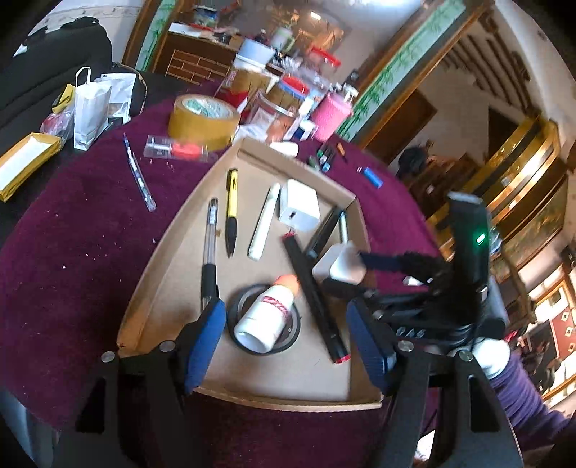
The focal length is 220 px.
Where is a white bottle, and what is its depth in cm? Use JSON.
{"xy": [259, 330], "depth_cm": 12.8}
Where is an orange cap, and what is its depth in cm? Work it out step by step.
Pixel: (288, 282)
Opposite edges: (279, 277), (299, 288)
Size in the image = sqrt((299 - 279)^2 + (288 - 277)^2) = 23 px
Real size: about 1.9 cm
Distance from the camera = focal length * real size / size in the image = 220 * 1.9 / 23 = 18.2 cm
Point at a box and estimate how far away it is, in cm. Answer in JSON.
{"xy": [297, 379], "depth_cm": 16.2}
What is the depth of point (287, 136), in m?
0.452
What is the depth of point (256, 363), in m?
0.156
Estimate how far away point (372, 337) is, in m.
0.081
